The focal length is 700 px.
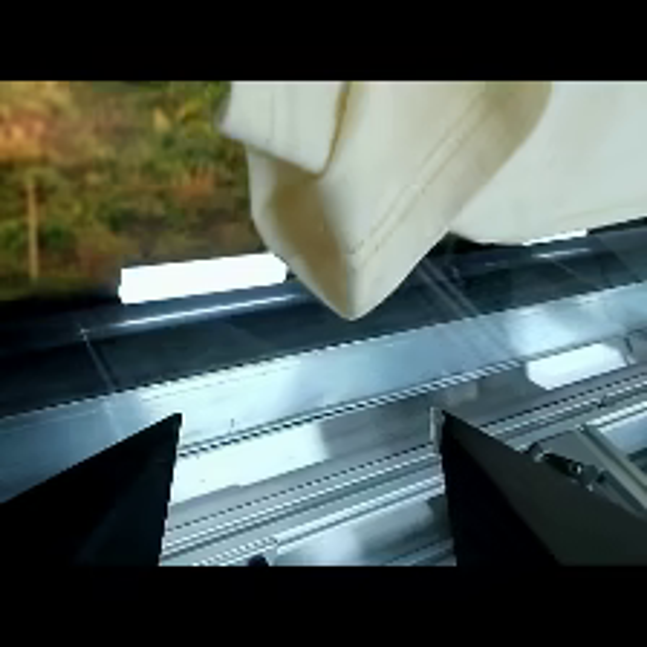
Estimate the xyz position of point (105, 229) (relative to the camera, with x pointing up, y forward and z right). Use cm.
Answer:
(3.0, 20.0, -5.6)

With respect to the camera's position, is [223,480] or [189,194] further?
[223,480]

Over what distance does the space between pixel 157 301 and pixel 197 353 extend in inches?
1.00

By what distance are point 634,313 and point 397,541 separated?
0.568ft

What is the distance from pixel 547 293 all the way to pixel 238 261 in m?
0.159

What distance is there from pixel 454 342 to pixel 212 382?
0.114 metres

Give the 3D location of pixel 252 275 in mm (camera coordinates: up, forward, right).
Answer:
(20, 233, -16)

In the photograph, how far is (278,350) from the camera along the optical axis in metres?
0.254

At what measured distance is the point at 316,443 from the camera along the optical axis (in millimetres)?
299

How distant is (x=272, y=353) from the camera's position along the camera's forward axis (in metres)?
0.253

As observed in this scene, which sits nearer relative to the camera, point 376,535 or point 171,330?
point 171,330

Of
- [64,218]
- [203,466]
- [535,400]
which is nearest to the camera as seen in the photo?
[64,218]

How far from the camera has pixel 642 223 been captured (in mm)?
316

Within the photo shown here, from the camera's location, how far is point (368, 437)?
1.038ft

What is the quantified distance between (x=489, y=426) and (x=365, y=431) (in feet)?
0.308

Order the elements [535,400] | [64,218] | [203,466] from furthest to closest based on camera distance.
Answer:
[535,400] → [203,466] → [64,218]

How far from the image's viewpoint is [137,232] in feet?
0.672

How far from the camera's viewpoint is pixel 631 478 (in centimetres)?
37.1

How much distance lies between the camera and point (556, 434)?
0.386 m

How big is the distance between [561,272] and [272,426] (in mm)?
147

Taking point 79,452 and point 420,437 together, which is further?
point 420,437

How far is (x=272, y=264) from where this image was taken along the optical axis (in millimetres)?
235

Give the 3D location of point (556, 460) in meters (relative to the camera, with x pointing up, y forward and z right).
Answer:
(-0.068, 0.375, 0.138)
